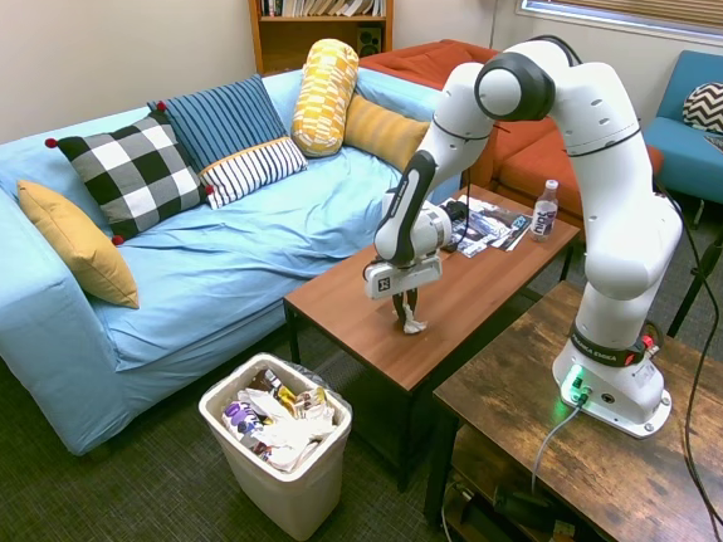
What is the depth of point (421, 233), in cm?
101.6
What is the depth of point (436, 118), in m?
0.924
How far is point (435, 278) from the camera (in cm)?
123.2
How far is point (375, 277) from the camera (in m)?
1.148
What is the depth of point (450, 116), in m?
0.881
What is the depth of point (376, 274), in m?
1.148
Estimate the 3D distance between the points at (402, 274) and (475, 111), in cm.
46.0
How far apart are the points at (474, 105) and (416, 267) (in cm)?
46.0
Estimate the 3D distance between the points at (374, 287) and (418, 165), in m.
0.350
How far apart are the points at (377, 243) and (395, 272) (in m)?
0.160
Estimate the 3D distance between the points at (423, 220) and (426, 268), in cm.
21.0
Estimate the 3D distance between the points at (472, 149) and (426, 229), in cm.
20.1
